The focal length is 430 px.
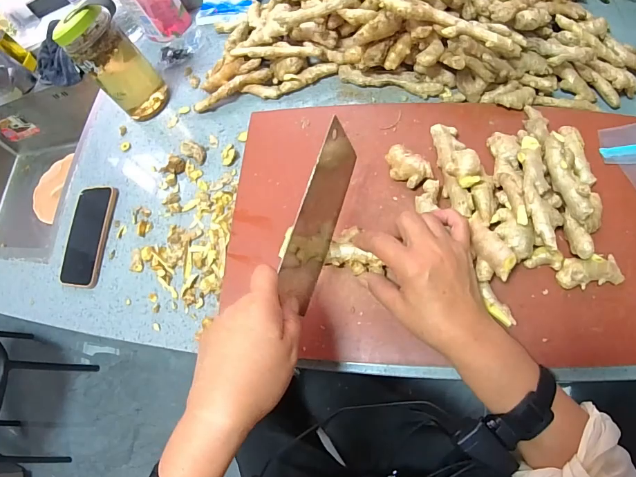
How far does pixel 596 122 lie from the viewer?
42.2cm

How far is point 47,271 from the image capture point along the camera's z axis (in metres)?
0.550

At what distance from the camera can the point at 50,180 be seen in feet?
2.722

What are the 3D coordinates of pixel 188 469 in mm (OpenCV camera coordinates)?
(-88, 159, 251)

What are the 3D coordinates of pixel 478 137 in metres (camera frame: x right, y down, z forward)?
(0.182, -0.115, 0.446)

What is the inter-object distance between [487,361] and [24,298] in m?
0.643

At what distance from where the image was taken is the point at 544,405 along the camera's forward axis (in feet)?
1.005

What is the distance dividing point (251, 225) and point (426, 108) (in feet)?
0.810

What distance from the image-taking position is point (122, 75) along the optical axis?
1.714 feet

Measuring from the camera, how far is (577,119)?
1.402 feet

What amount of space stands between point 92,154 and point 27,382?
4.544 ft

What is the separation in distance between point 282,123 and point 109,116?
324 mm

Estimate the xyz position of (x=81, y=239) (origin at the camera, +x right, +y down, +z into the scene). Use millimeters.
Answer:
(-330, -1, 529)

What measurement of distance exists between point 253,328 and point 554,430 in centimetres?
27.3

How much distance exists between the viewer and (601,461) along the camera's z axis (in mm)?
260

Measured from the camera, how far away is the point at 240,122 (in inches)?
21.48

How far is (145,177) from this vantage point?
0.553 m

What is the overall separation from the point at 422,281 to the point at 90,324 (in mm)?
424
